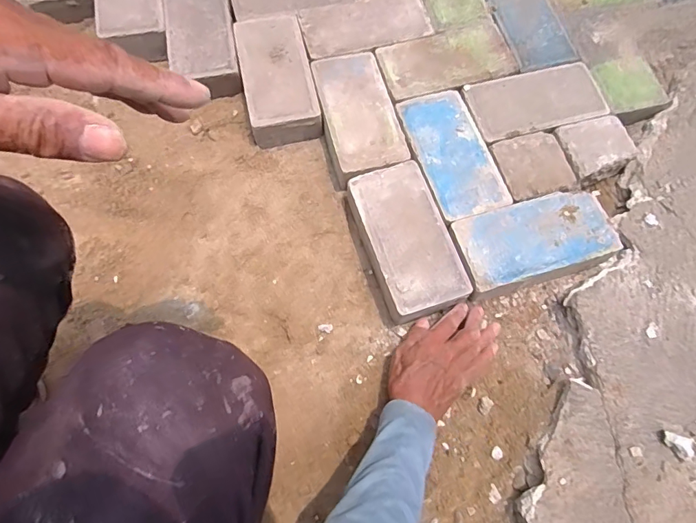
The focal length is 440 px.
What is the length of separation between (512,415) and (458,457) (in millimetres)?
87

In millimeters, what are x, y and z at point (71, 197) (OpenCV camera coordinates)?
(-409, -94, 658)

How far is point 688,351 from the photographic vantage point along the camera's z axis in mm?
564

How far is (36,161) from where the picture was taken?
0.673 m

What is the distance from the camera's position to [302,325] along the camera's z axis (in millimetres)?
608

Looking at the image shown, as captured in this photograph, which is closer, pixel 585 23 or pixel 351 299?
pixel 351 299

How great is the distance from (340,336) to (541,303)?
28.9cm

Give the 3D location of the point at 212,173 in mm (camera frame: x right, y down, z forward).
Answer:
(-208, -135, 686)

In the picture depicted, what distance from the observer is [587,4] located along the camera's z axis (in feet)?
2.568

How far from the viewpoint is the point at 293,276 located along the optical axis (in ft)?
2.092

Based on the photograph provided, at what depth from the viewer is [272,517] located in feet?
1.719

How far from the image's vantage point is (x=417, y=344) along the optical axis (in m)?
0.559

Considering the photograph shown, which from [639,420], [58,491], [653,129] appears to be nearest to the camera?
[58,491]

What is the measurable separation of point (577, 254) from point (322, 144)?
1.342ft

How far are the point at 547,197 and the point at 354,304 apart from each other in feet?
1.015

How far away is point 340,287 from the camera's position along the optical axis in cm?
62.7

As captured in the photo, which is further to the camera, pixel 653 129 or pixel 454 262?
pixel 653 129

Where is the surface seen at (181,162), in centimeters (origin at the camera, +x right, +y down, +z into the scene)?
(-25.6, -15.3, 68.7)

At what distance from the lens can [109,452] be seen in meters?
0.208

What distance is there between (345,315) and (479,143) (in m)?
0.319

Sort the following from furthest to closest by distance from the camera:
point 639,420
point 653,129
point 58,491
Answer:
point 653,129 → point 639,420 → point 58,491

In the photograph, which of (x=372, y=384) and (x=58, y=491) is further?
(x=372, y=384)

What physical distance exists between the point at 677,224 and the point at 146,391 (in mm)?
705
